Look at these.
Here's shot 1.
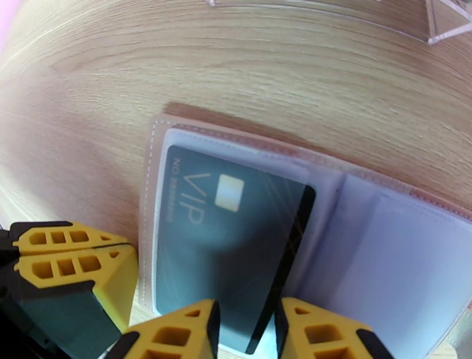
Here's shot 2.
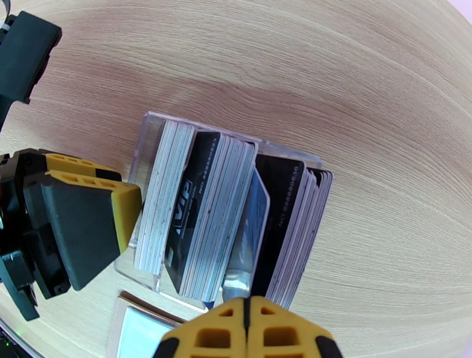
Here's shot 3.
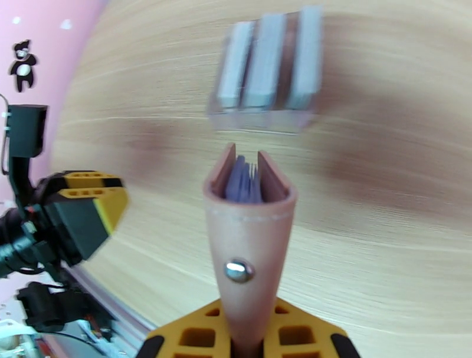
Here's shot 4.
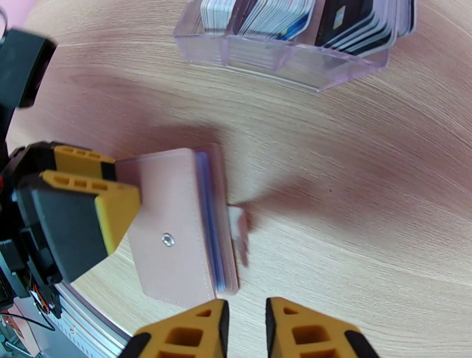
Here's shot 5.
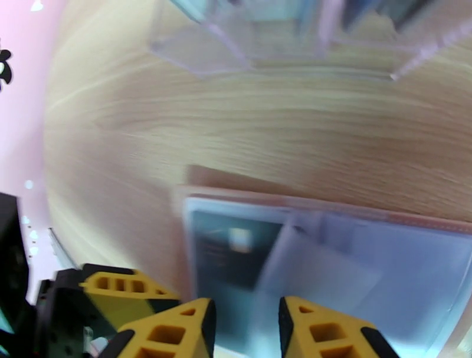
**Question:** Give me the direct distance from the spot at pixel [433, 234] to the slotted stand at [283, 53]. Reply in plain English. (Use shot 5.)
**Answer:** The spot at pixel [433, 234] and the slotted stand at [283, 53] are 9.3 cm apart.

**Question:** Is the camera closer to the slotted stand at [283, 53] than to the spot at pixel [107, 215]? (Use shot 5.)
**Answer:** Yes

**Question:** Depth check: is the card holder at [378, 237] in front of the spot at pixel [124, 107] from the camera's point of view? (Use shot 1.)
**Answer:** Yes

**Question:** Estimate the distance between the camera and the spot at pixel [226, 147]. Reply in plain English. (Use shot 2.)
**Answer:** The estimated depth of the spot at pixel [226, 147] from the camera is 11.2 cm.

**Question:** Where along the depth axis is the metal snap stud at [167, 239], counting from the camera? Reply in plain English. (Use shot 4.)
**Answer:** Looking through the camera, the metal snap stud at [167, 239] is about 14.4 cm away.

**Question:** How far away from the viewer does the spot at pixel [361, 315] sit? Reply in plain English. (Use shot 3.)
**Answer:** The spot at pixel [361, 315] lies at roughly 18.9 cm from the camera.

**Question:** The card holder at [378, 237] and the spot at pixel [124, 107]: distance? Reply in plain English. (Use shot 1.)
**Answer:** distance from the card holder at [378, 237] to the spot at pixel [124, 107] is roughly 12.2 cm

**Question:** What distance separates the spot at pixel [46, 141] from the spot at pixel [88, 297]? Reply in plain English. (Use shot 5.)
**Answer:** Straight-line distance, the spot at pixel [46, 141] to the spot at pixel [88, 297]: 40.8 cm.

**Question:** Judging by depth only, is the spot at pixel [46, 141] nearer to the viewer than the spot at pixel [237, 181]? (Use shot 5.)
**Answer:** No

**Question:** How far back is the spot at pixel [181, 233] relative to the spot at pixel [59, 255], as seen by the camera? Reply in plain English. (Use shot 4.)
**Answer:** With the spot at pixel [59, 255] set to zero depth, the spot at pixel [181, 233] sits at 4.1 cm.

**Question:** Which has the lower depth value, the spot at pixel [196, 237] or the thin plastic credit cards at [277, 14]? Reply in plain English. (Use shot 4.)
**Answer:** The spot at pixel [196, 237] and the thin plastic credit cards at [277, 14] differ in depth, and the closer of them is the thin plastic credit cards at [277, 14].

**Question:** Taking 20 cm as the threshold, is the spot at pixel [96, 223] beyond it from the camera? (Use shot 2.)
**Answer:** No

